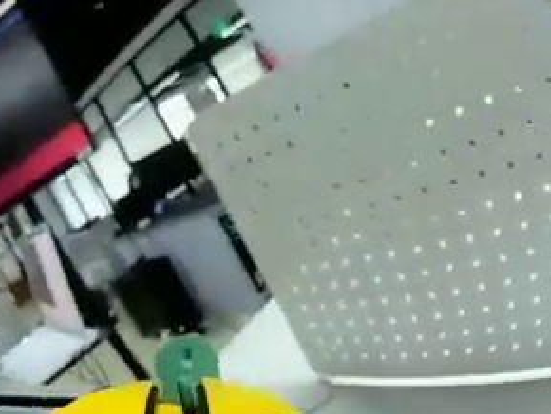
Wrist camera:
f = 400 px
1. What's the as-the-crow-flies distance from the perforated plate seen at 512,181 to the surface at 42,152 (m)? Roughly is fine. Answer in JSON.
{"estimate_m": 0.7}
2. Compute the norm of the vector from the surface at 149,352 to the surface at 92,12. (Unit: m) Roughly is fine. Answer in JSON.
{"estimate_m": 3.0}
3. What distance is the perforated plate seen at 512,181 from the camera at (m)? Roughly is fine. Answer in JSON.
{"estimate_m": 0.3}
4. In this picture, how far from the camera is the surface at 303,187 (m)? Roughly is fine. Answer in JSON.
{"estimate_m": 0.4}
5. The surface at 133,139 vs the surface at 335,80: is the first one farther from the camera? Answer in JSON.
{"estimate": true}
